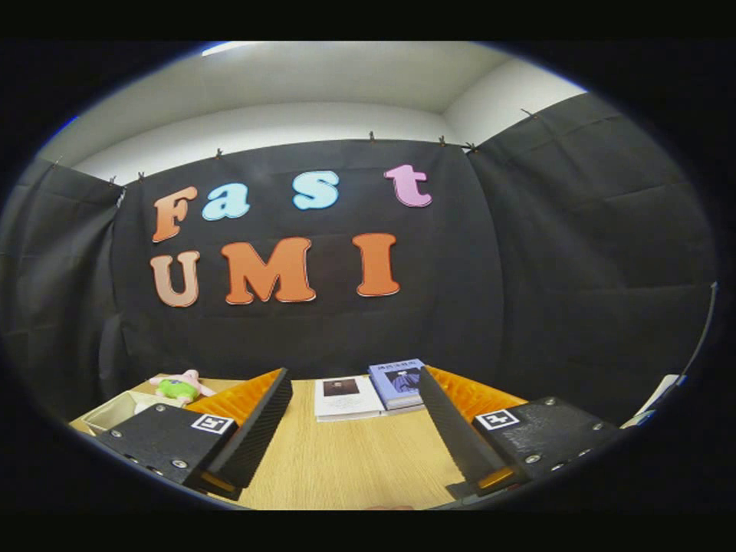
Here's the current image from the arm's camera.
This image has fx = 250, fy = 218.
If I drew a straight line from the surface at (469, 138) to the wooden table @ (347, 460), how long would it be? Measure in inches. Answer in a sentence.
A straight line from the surface at (469, 138) to the wooden table @ (347, 460) would be 90.9 in long.
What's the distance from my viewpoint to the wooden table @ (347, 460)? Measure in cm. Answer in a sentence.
The distance between the lens and the wooden table @ (347, 460) is 38.0 cm.
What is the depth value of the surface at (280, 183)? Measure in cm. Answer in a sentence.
The depth of the surface at (280, 183) is 90.3 cm.
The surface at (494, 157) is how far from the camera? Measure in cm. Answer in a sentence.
The surface at (494, 157) has a depth from the camera of 98.9 cm.
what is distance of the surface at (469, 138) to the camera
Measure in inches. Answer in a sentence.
Relative to the camera, the surface at (469, 138) sits at a depth of 64.4 in.
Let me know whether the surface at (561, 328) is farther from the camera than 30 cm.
yes
